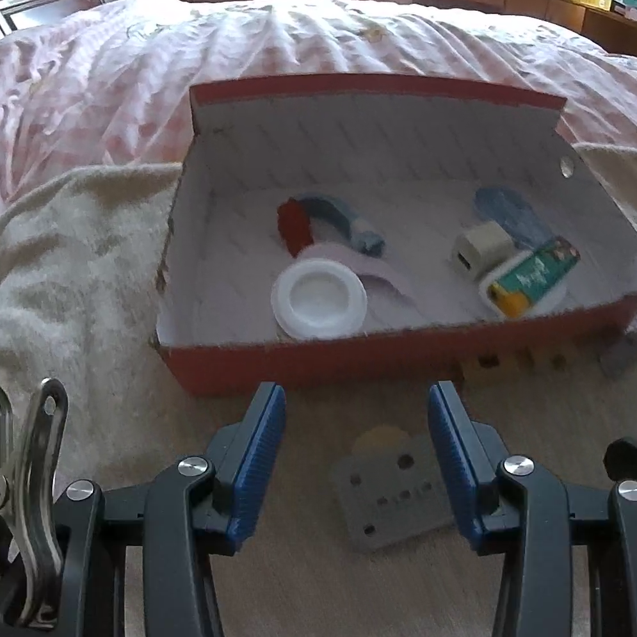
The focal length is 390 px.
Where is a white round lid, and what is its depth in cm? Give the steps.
Position in the image: (317, 297)
Endpoints: (271, 300), (367, 297)
Apparent size = sqrt((367 - 271)^2 + (300 - 297)^2) = 96 px
Real size ≈ 4.2 cm
Distance = focal length * real size / apparent size = 390 * 4.2 / 96 = 17.1 cm
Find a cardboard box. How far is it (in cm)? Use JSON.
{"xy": [406, 150], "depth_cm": 27.9}
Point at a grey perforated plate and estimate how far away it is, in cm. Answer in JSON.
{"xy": [392, 493], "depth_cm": 14.8}
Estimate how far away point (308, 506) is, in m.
0.16
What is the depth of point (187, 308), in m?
0.20
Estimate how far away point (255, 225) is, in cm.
25.9
